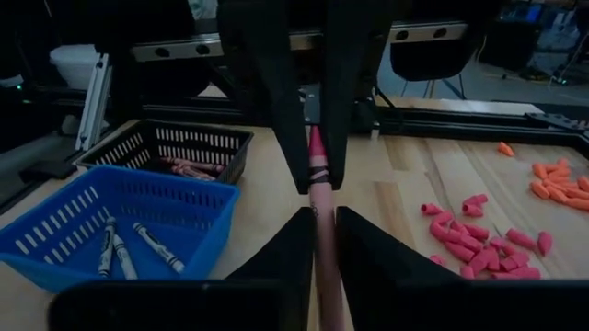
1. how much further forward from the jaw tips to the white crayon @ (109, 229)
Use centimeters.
14.7
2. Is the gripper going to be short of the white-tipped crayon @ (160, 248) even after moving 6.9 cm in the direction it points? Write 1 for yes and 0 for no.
1
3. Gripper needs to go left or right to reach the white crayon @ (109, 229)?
left
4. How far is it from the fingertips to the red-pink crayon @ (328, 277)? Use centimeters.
2.1
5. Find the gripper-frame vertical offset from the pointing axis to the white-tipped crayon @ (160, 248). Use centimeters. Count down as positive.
10.7
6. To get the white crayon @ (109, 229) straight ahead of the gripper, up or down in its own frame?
down
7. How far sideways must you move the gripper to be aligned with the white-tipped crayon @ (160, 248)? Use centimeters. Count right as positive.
-13.4
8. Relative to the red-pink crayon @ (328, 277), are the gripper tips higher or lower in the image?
higher
